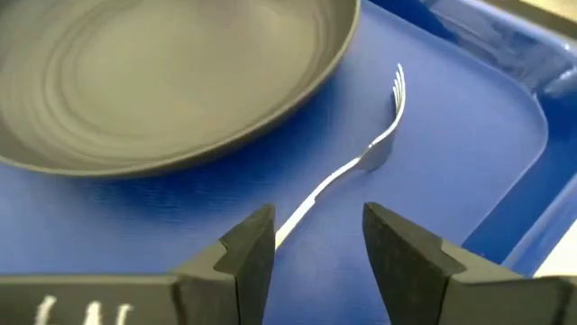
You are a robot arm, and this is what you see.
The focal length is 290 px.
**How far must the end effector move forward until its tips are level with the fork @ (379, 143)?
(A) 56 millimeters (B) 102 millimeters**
(A) 56 millimeters

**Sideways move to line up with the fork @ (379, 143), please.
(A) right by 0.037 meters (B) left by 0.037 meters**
(A) right by 0.037 meters

